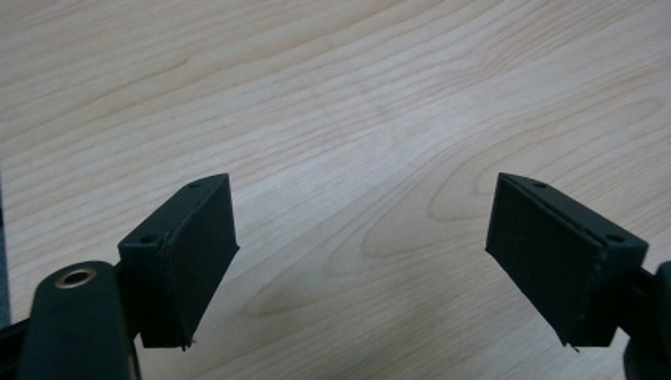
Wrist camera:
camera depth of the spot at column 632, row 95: 16 centimeters
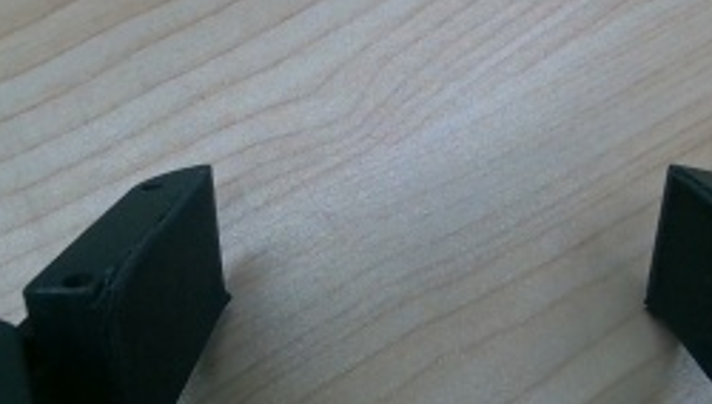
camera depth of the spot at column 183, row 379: 8 centimeters
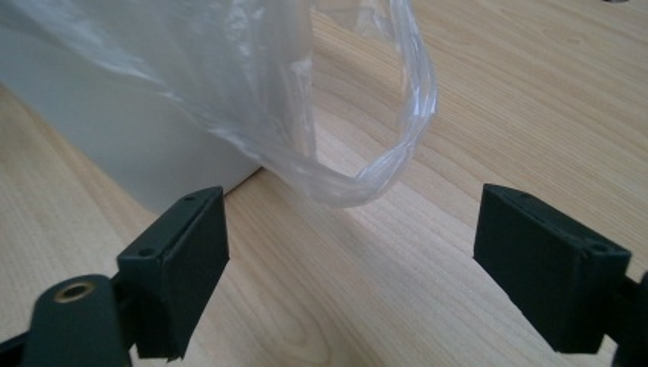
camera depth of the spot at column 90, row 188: 19 centimeters
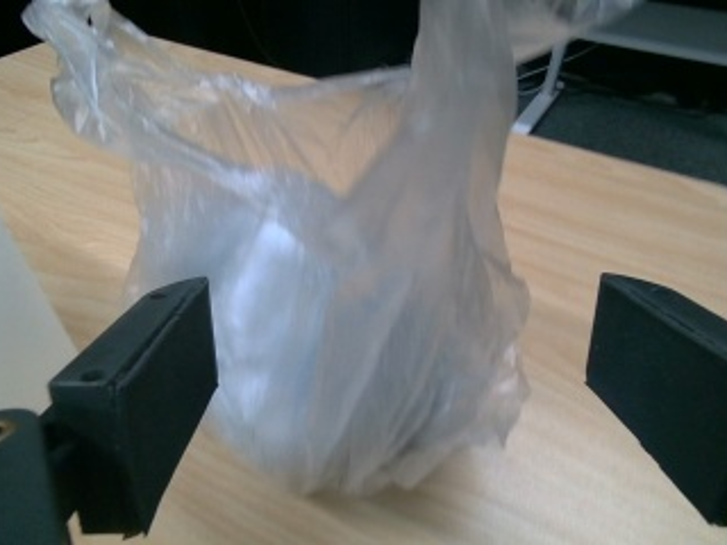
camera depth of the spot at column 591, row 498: 24 centimeters
